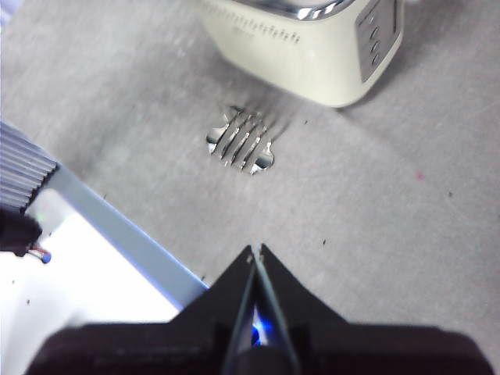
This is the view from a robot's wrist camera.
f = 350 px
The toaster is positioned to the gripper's right.
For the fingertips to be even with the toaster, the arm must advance 267 millimeters.
